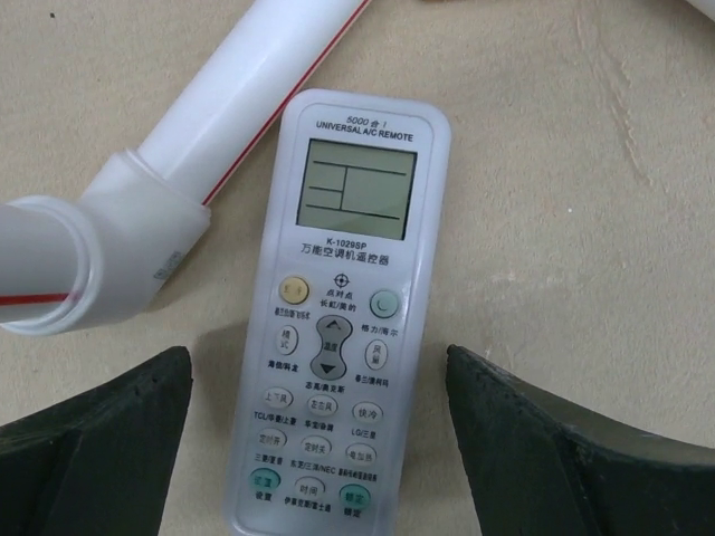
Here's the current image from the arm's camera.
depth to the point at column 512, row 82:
16.1 cm
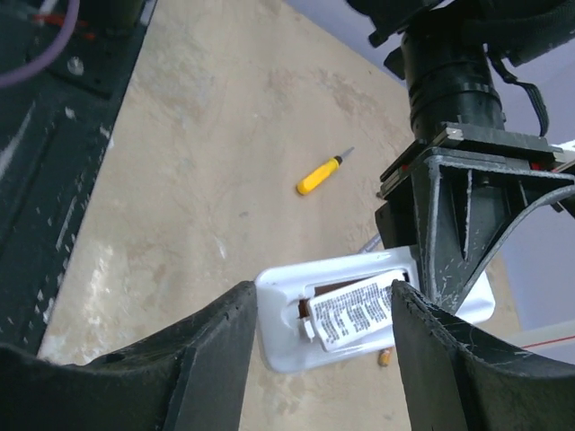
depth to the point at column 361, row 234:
52.1 cm
